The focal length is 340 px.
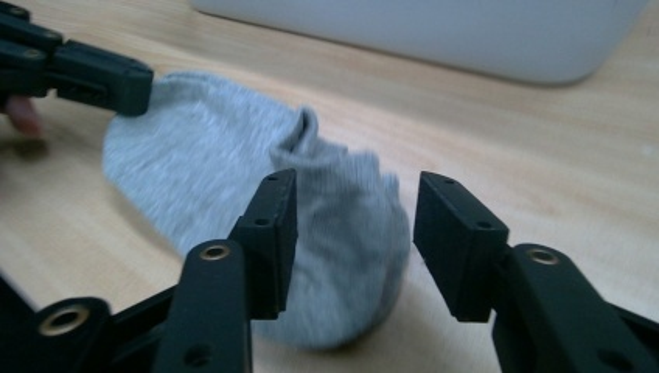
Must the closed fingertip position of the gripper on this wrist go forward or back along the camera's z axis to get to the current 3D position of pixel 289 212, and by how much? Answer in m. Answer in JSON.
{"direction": "back", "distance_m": 0.026}

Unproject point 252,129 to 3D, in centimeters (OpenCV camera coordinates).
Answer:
(-3.7, -2.8, 16.5)

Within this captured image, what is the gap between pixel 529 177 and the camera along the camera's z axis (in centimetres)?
14.1

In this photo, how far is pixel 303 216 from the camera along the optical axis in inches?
4.66

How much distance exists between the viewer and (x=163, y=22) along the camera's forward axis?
26.6cm

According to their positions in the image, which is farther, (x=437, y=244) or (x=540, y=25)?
(x=540, y=25)

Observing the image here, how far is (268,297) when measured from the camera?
77mm

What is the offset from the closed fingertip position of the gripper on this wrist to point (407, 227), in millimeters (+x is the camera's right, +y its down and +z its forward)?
(20, 6, 11)

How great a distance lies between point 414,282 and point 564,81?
0.420 feet

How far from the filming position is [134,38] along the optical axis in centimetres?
25.9

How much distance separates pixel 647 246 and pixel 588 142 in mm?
49

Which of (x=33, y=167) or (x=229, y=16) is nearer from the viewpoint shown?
(x=33, y=167)

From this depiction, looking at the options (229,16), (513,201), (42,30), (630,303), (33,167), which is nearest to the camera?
(630,303)

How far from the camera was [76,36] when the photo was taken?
273 mm

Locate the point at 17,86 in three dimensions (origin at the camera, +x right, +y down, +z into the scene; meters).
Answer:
(-0.140, -0.046, 0.152)

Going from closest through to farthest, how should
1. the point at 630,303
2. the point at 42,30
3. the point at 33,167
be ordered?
the point at 630,303 → the point at 42,30 → the point at 33,167

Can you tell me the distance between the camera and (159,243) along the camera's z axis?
0.145 metres

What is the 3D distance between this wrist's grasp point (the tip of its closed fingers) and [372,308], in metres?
0.031

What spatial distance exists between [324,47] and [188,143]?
10.7 cm

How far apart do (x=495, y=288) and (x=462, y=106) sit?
0.121 metres

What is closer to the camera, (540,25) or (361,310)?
(361,310)

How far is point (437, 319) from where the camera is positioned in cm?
11.5

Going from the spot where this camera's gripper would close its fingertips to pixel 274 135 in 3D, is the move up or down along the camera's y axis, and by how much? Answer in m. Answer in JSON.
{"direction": "up", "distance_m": 0.033}

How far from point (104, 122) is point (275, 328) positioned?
17.7 centimetres

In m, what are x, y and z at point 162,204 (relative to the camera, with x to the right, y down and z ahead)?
(-0.071, 0.007, 0.144)

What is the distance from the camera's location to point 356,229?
0.108m

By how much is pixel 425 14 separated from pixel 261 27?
12.3 cm
